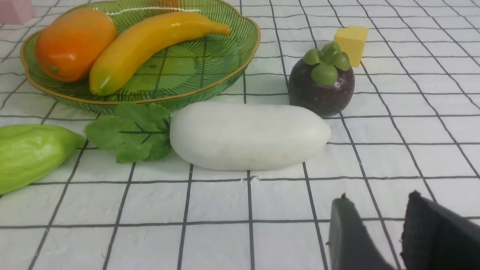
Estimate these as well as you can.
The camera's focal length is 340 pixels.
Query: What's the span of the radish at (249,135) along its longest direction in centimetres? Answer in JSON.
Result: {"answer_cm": 20.0}
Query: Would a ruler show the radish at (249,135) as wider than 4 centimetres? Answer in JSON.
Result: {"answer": true}
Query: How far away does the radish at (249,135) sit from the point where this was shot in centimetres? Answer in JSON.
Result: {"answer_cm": 26.1}
